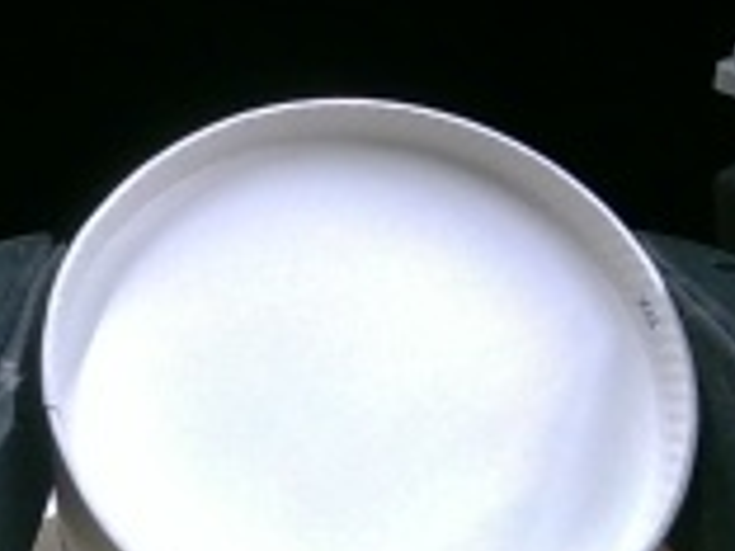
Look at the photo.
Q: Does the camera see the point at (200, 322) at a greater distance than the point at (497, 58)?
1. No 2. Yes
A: 1.
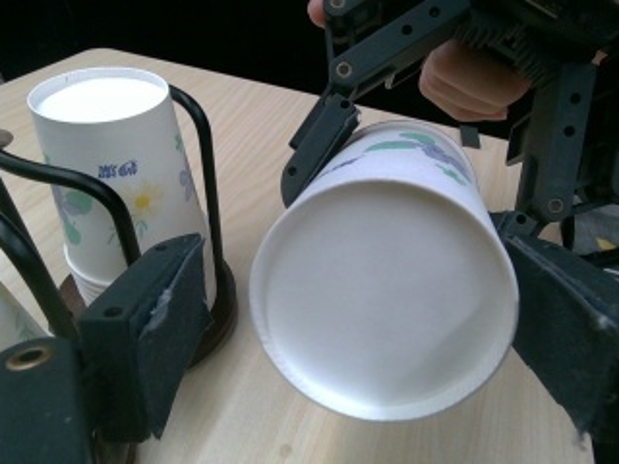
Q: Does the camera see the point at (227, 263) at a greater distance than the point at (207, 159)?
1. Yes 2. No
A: 1.
